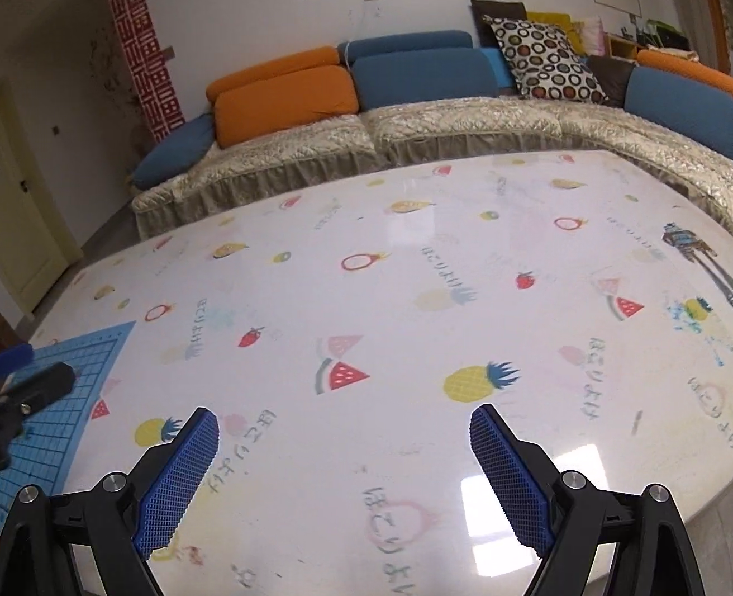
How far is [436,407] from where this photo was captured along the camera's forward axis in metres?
0.24

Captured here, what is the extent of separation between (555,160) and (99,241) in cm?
343.1

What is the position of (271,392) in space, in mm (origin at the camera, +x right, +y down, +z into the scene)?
(-81, 81, 279)

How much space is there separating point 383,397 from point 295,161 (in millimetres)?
1068

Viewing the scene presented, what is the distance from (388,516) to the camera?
0.604ft

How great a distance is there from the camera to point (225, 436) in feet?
0.82

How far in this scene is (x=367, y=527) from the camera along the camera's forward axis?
0.591ft

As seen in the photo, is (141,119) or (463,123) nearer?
(463,123)

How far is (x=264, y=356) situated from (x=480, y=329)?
203mm

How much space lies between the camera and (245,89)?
4.965 feet

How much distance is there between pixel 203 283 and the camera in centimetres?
45.0

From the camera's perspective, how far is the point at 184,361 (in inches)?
12.94

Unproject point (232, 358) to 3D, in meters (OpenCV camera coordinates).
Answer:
(-0.134, 0.059, 0.321)

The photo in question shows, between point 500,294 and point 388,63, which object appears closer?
point 500,294

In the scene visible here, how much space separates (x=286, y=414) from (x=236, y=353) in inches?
4.03

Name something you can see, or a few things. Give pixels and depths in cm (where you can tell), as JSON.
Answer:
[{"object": "door", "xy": [4, 195]}, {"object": "blue mat", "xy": [81, 381], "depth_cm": 33.3}]

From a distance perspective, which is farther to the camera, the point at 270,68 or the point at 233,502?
the point at 270,68

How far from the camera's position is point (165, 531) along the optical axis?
0.203 ft
